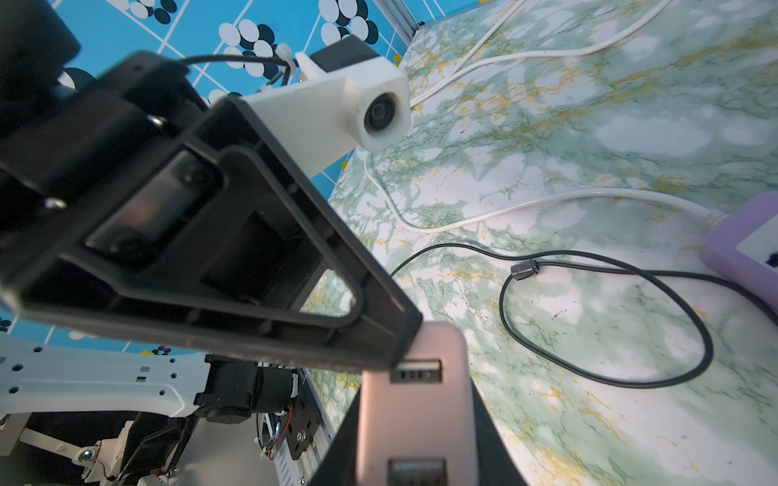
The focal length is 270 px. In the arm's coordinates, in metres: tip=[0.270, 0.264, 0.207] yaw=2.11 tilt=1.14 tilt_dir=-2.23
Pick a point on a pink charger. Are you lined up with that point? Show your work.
Pink charger: pixel (416, 420)
Where the gripper would land if lowered straight down: (405, 392)
Gap right in the picture: about 0.026 m
Gap up in the picture: about -0.007 m
Picture right, in the arm's axes = (cos(yaw), sin(yaw)) = (cos(2.11), sin(2.11)) = (-0.513, 0.858)
Picture up, in the arm's axes = (-sin(yaw), cos(yaw)) = (-0.858, -0.513)
Move = gap right * picture right + gap up * picture up = 0.026 * (-0.513, 0.858) + (-0.007) * (-0.858, -0.513) = (-0.007, 0.026) m
Target = tip + move = (0.270, 0.264) + (-0.007, 0.026) = (0.263, 0.290) m
Distance to move = sqrt((-0.007)^2 + 0.026^2) = 0.027 m
Lined up (within 0.02 m)? 0.027 >= 0.02, so no
